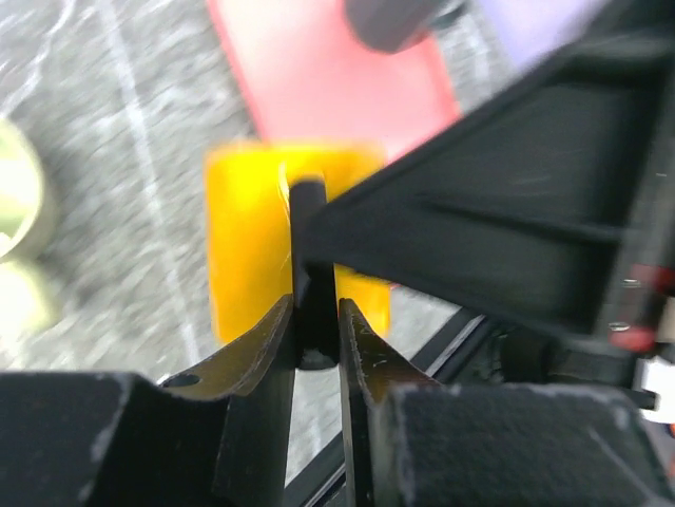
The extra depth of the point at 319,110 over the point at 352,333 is 10.7 inches.
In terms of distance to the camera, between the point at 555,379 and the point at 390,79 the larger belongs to the point at 390,79.
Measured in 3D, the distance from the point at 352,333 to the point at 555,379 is 12.9 inches.
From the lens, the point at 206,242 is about 12.8 inches away.
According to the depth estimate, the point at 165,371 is 12.0 inches from the camera.
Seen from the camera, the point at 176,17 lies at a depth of 13.0 inches.
